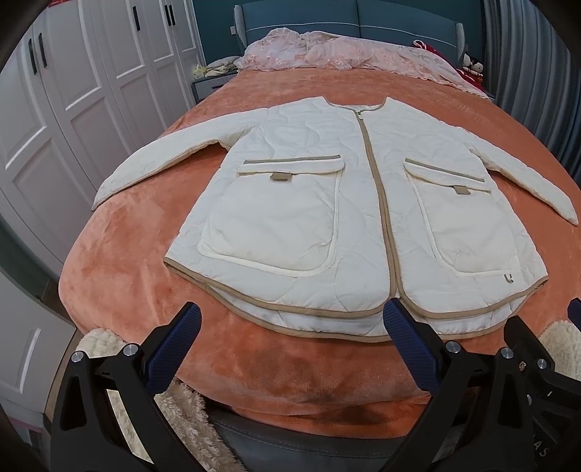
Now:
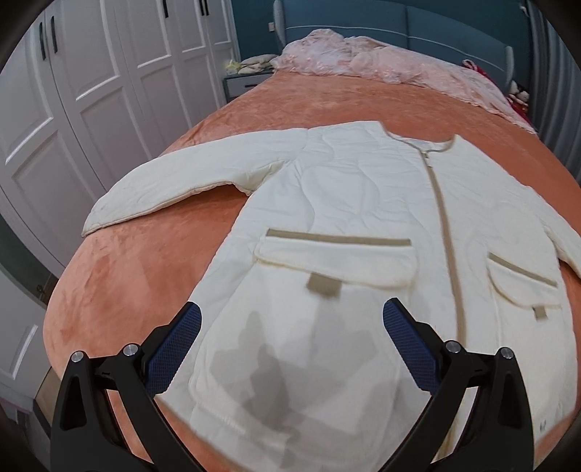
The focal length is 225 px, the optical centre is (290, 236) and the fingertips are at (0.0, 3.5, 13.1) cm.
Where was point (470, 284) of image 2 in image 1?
[387, 173]
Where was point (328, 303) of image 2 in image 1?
[285, 184]
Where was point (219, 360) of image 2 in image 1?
[219, 222]
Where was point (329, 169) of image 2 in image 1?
[284, 127]
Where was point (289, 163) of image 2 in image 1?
[256, 128]
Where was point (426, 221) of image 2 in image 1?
[353, 146]
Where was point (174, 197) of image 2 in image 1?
[175, 157]
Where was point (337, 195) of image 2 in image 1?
[289, 140]
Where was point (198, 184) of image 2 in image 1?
[193, 145]
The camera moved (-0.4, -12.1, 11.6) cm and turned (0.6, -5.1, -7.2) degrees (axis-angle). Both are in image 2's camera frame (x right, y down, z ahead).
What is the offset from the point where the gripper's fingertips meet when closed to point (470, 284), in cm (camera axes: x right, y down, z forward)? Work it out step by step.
Same point in image 1: (387, 173)
Lens distortion: too large to triangulate
Depth by eye ≈ 17.6 cm
Right of the camera ≈ 18.9 cm
Down from the camera ≈ 5.1 cm
From the fingertips = (right, down, depth) − fingertips = (18.9, 5.1, 17.6) − (0.0, 3.5, 13.1) = (18.9, 1.6, 4.5) cm
Between the fingers? no
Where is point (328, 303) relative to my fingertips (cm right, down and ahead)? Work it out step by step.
Same point in image 1: (285, 184)
Lens distortion: small
Without the rotation = (285, 184) rotated by (-0.6, 5.1, 7.2) degrees = (311, 187)
Disparity in y = 187 − 303 = -116 px
Pixels from centre = 187 − 236 = -49 px
Depth = (focal length × move down − pixels from centre × move ahead) / disparity = (225 × (-12.1) − (-49) × 11.6) / (-116) = (-2722.5 − (-568.4)) / (-116) = -2154.1 / (-116) = 18.6 cm
Right of the camera ≈ 3.3 cm
Down from the camera ≈ 5.8 cm
From the fingertips = (right, down, depth) − fingertips = (3.3, 5.8, 18.6) − (0.0, 3.5, 13.1) = (3.3, 2.3, 5.5) cm
Between the fingers? no
